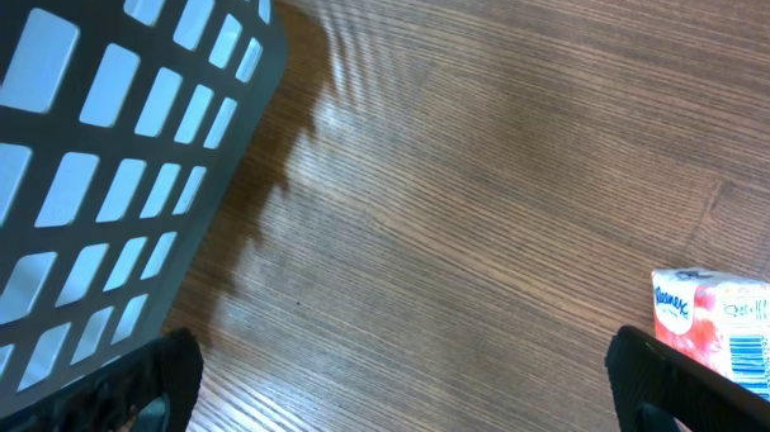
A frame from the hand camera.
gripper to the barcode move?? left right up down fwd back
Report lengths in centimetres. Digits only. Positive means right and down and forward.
+13.5, +5.3, +4.5
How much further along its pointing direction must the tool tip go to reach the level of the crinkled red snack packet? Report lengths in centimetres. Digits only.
5.7
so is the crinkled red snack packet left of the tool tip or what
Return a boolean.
false
